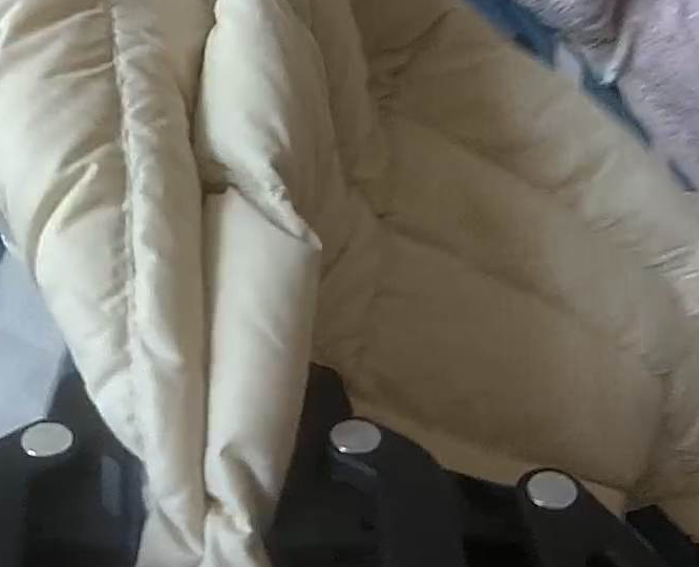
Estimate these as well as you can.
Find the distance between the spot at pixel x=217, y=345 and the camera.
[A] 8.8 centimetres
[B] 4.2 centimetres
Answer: [A]
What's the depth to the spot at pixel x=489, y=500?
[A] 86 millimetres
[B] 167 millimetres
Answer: [A]
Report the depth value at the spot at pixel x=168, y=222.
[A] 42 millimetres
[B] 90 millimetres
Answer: [B]
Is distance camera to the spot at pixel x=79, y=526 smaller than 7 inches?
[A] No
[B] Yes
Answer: [B]
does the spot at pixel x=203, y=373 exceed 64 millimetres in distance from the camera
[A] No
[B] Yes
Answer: [B]
